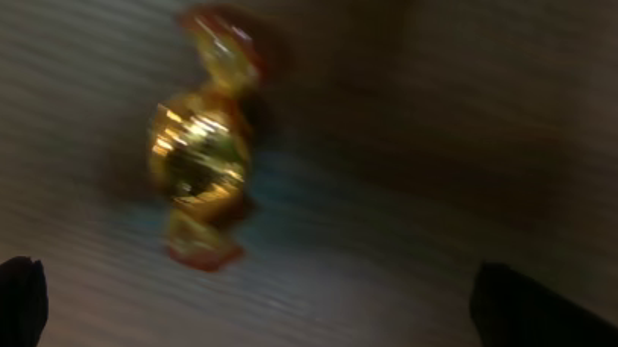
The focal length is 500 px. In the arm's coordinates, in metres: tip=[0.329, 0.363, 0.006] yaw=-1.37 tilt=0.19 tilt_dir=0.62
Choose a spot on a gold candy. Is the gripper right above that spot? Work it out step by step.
Gold candy: at (199, 143)
Going straight down, the gripper lands at: (272, 222)
Error right in the image ≈ -0.014 m
Error up in the image ≈ 0.022 m
Image right, in the arm's axes = (cos(yaw), sin(yaw)) = (cos(-1.37), sin(-1.37)) = (0.199, -0.980)
Image up, in the arm's axes = (-sin(yaw), cos(yaw)) = (0.980, 0.199)
Move = error right * image right + error up * image up = -0.014 * (0.199, -0.980) + 0.022 * (0.980, 0.199) = (0.019, 0.018) m
Target = tip + move = (0.329, 0.363) + (0.019, 0.018) = (0.348, 0.381) m
Distance to move = sqrt(0.019^2 + 0.018^2) = 0.026 m
Lined up (within 0.02 m)? 0.026 >= 0.02, so no
